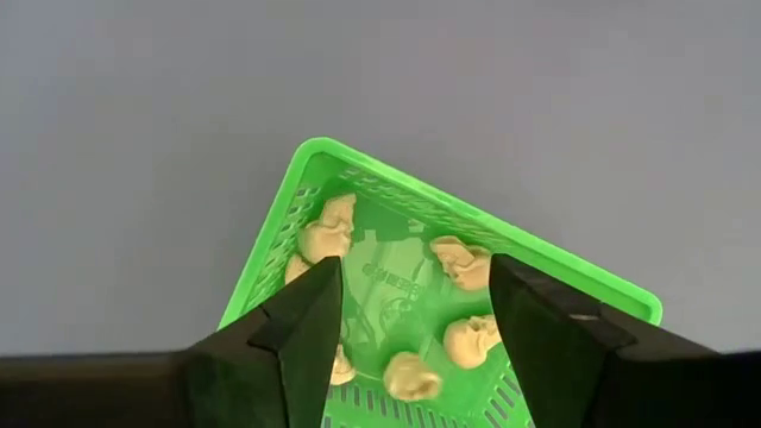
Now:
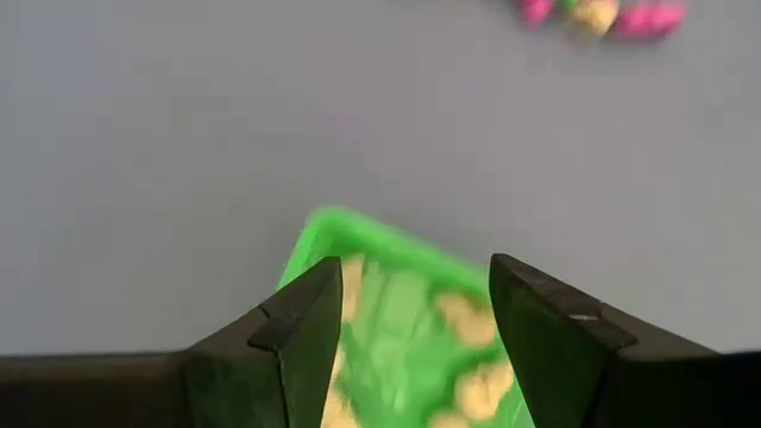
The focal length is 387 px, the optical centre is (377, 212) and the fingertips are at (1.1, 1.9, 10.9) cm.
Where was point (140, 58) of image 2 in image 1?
out of view
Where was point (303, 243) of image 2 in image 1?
[292, 176]
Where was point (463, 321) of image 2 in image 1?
[459, 270]
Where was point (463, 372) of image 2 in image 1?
[455, 321]
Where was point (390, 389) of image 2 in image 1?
[383, 337]
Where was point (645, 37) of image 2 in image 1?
out of view
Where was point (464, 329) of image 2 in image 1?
[459, 279]
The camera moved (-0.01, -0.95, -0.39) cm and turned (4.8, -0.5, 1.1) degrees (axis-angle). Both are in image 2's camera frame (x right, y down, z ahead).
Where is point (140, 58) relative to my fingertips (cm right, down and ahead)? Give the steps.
In image 1: out of view, so can't triangulate
Depth by eye ≈ 17.0 cm
Right of the camera ≈ -10.5 cm
Down from the camera ≈ -6.9 cm
From the fingertips = (right, down, depth) − fingertips = (-10.5, -6.9, 17.0) − (1.1, 1.9, 10.9) = (-11.6, -8.8, 6.1) cm
Would closing now pinch that exact spot? no
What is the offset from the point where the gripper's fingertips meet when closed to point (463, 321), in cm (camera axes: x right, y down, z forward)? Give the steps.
In image 1: (459, 270)
Lens distortion: small
Without the rotation = (459, 270) rotated by (-4.8, 0.5, -1.1) degrees = (465, 302)
Disparity in y = 302 − 321 = -19 px
Pixels from centre = 302 − 212 = 90 px
Depth = (focal length × move down − pixels from centre × move ahead) / disparity = (387 × (-0.95) − 90 × (-0.39)) / (-19) = (-367.65 − (-35.1)) / (-19) = -332.55 / (-19) = 17.5 cm
Right of the camera = (x − centre x) × depth / focal length = (463 − 377) × 17.5 / 387 = 3.9 cm
Down from the camera = (y − centre y) × depth / focal length = (321 − 212) × 17.5 / 387 = 4.9 cm
From the fingertips = (right, down, depth) − fingertips = (3.9, 4.9, 17.5) − (1.1, 1.9, 10.9) = (2.8, 3.0, 6.6) cm
Would closing now pinch that exact spot? no
